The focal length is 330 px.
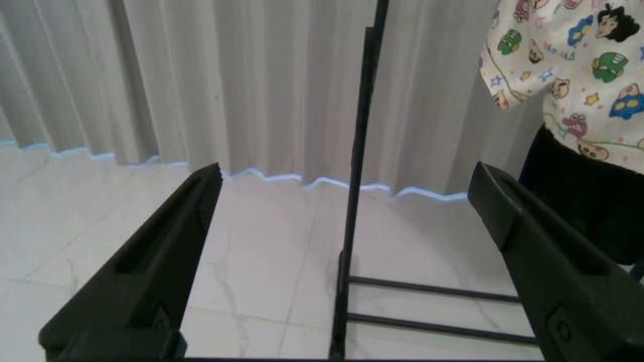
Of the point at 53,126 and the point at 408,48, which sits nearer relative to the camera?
the point at 408,48

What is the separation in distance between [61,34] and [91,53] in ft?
0.398

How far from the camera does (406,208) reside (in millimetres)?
1359

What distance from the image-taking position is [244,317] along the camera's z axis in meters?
0.924

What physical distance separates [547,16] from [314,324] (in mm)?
909

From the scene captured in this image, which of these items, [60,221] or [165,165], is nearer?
[60,221]

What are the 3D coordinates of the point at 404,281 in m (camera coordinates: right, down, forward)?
(0.276, 0.322, 1.069)

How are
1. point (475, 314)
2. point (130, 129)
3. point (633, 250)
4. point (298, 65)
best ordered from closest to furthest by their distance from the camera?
point (633, 250), point (475, 314), point (298, 65), point (130, 129)

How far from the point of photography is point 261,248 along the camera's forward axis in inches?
44.94

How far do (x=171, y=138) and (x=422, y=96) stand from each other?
3.472ft

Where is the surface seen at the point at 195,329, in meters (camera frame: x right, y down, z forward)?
(-0.335, 0.400, 0.887)

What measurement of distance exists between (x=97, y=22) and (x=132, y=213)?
0.718m

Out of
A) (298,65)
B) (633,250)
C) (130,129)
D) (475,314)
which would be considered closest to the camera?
(633,250)

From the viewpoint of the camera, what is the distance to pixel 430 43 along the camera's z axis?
1.098m

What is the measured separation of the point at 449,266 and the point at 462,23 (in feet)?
2.659

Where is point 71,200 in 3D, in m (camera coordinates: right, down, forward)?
(-0.966, 0.071, 1.271)

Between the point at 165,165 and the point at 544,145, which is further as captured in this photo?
the point at 165,165

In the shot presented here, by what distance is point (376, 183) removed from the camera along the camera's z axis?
4.781 ft

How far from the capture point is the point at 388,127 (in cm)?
129.5

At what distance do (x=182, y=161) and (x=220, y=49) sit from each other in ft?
1.926

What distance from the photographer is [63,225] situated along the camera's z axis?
1159 mm

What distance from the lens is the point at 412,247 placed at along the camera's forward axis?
118.7cm

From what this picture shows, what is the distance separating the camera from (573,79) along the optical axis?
622 mm
